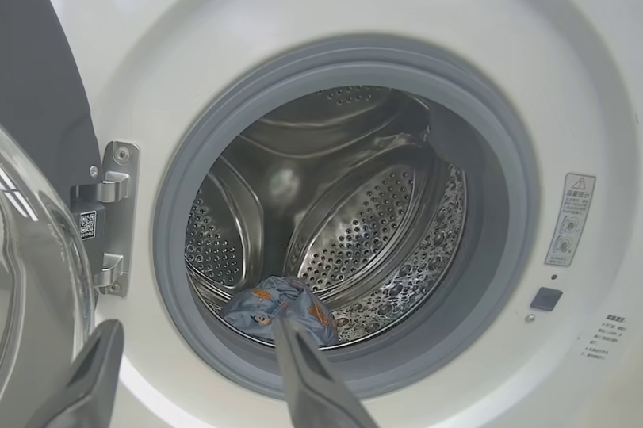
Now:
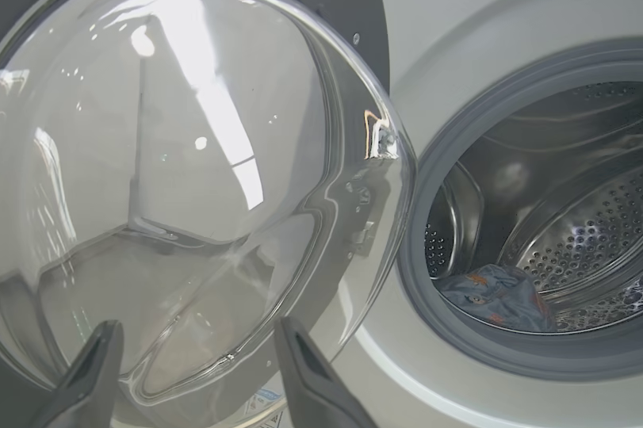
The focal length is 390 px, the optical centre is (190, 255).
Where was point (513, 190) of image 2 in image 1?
[287, 196]
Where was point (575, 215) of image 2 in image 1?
[343, 214]
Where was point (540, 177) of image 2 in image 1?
[309, 182]
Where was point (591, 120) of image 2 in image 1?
[346, 124]
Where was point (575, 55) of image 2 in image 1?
[315, 50]
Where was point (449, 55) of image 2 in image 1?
[177, 45]
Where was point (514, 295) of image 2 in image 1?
[295, 307]
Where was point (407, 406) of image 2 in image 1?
out of view
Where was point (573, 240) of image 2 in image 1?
[344, 239]
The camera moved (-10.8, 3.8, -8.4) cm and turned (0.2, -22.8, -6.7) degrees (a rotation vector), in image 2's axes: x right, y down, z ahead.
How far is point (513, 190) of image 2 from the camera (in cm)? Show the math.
Match in image 1: (287, 196)
Lens distortion: too large to triangulate
Depth ≈ 52.8 cm
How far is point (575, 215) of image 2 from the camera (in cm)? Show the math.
Match in image 1: (343, 214)
Lens distortion: too large to triangulate
Depth ≈ 50.1 cm
